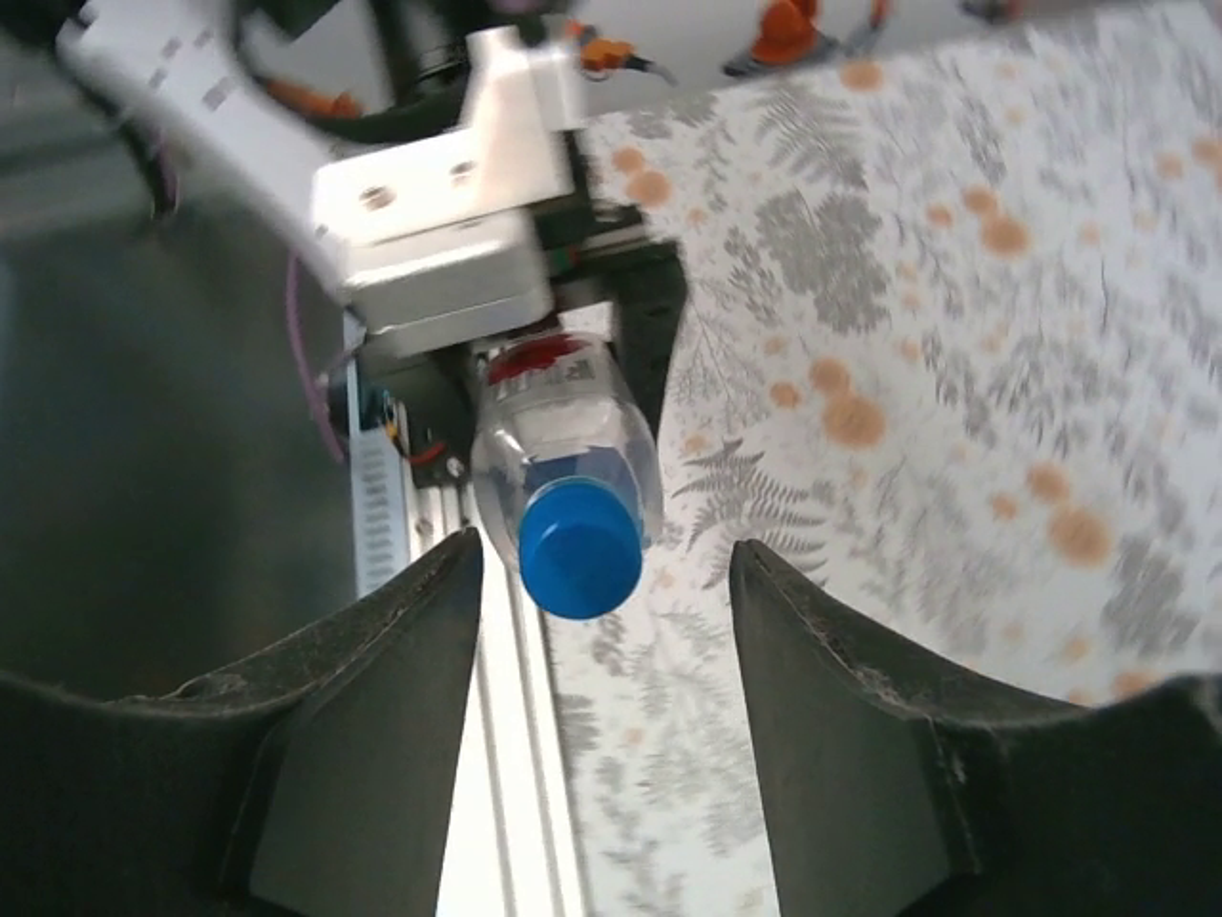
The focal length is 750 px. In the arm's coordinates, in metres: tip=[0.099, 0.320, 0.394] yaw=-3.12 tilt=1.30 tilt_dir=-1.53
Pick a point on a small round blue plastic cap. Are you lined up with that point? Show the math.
Small round blue plastic cap: pixel (579, 535)
Going straight down, the gripper lands at: (619, 594)
Offset right in the image ≈ -0.009 m
Offset up in the image ≈ 0.011 m
Image right, in the arm's axes = (cos(yaw), sin(yaw)) = (cos(-3.12), sin(-3.12)) = (-1.000, -0.022)
Image up, in the arm's axes = (-sin(yaw), cos(yaw)) = (0.022, -1.000)
Move = offset right * image right + offset up * image up = -0.009 * (-1.000, -0.022) + 0.011 * (0.022, -1.000) = (0.009, -0.011) m
New position = tip + move = (0.099, 0.320) + (0.009, -0.011) = (0.108, 0.309) m
Distance to move = sqrt(0.009^2 + (-0.011)^2) = 0.014 m
Lined up (within 0.02 m)? 0.014 < 0.02, so yes
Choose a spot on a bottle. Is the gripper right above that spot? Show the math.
Bottle: pixel (566, 482)
Going straight down, the gripper lands at: (619, 594)
Offset right in the image ≈ -0.013 m
Offset up in the image ≈ 0.028 m
Image right, in the arm's axes = (cos(yaw), sin(yaw)) = (cos(-3.12), sin(-3.12)) = (-1.000, -0.022)
Image up, in the arm's axes = (-sin(yaw), cos(yaw)) = (0.022, -1.000)
Move = offset right * image right + offset up * image up = -0.013 * (-1.000, -0.022) + 0.028 * (0.022, -1.000) = (0.014, -0.028) m
New position = tip + move = (0.099, 0.320) + (0.014, -0.028) = (0.113, 0.292) m
Distance to move = sqrt(0.014^2 + (-0.028)^2) = 0.031 m
Lined up (within 0.02 m)? 0.031 >= 0.02, so no
